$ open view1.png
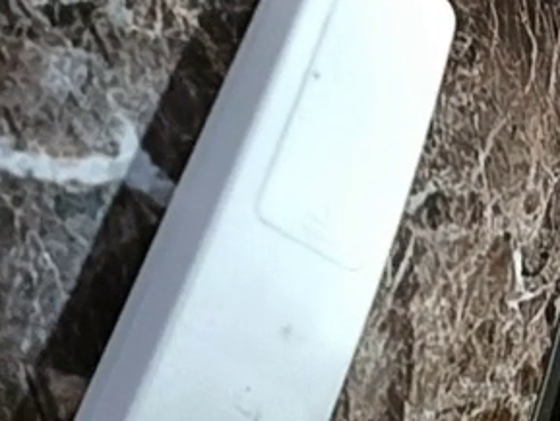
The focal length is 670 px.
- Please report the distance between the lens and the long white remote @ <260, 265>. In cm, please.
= 10.1
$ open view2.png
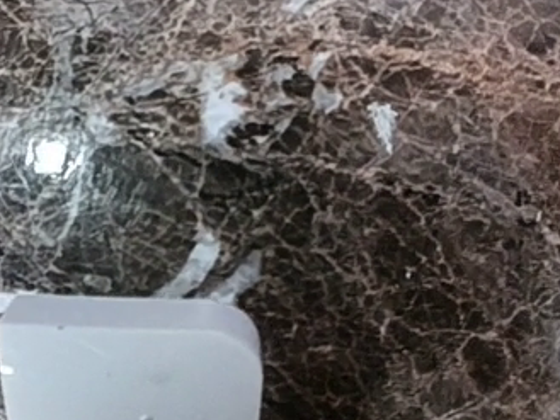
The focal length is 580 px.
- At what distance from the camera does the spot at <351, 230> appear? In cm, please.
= 10.6
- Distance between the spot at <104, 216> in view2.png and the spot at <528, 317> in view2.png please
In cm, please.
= 8.4
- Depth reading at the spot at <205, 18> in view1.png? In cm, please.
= 12.2
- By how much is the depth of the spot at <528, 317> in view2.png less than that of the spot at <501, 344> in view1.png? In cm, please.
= 6.6
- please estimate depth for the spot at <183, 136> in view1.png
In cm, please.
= 11.8
